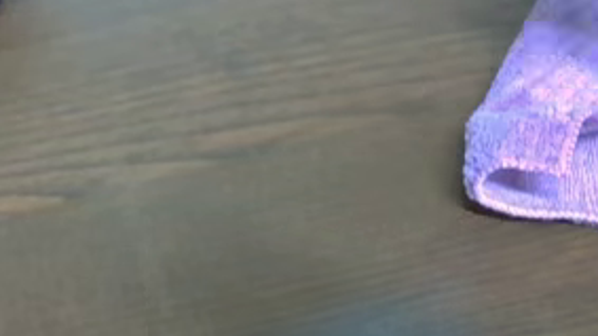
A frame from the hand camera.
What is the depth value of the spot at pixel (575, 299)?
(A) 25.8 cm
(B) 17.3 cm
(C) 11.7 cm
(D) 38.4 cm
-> (A)
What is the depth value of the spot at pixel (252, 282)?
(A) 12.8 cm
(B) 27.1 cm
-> (B)
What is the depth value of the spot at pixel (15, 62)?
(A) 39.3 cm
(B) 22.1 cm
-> (A)
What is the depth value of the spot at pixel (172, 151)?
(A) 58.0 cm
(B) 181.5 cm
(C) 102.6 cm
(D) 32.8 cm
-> (D)
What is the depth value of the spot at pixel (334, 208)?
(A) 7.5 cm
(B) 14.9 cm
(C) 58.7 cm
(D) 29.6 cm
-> (D)
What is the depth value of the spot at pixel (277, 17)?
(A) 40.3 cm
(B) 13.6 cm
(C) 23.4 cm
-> (A)
